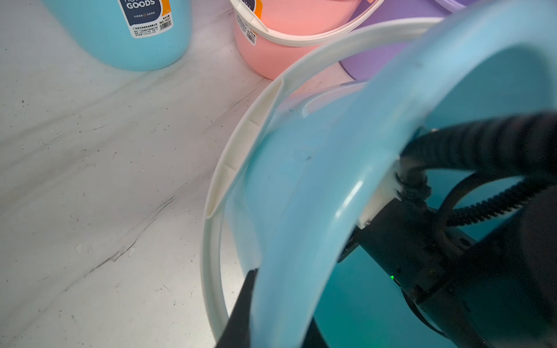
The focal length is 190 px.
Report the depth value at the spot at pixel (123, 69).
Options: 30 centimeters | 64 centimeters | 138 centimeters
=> 30 centimeters
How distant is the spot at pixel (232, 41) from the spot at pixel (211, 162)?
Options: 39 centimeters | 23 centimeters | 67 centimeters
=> 23 centimeters
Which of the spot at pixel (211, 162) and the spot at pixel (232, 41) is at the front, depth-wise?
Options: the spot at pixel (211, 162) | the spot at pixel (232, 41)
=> the spot at pixel (211, 162)
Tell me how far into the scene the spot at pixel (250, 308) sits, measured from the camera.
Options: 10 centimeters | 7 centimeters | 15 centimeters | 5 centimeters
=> 7 centimeters
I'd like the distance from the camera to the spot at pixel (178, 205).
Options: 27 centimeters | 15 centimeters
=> 27 centimeters
